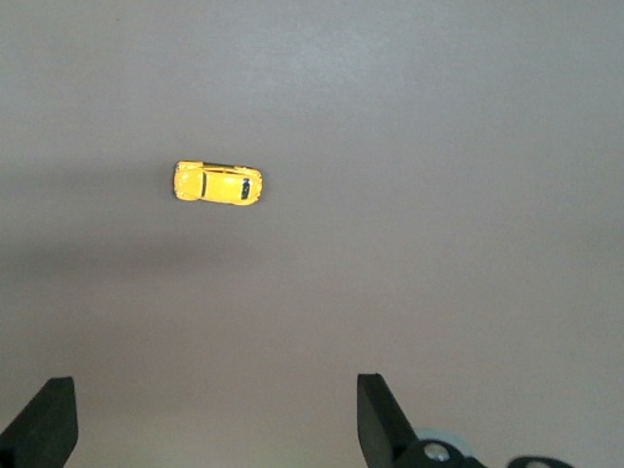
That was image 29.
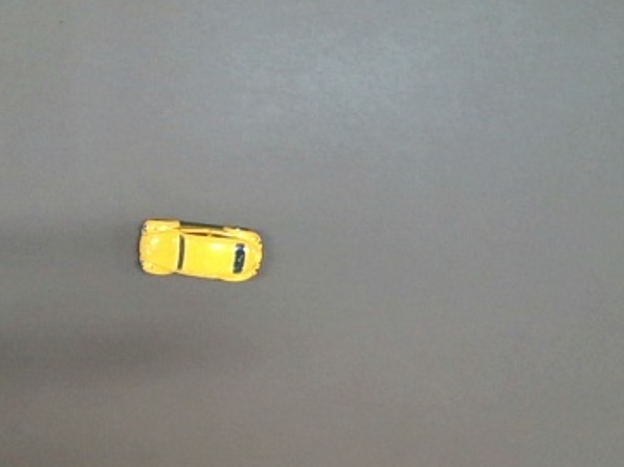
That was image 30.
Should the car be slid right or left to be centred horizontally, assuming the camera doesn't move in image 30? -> Right
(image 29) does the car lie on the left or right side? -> Left
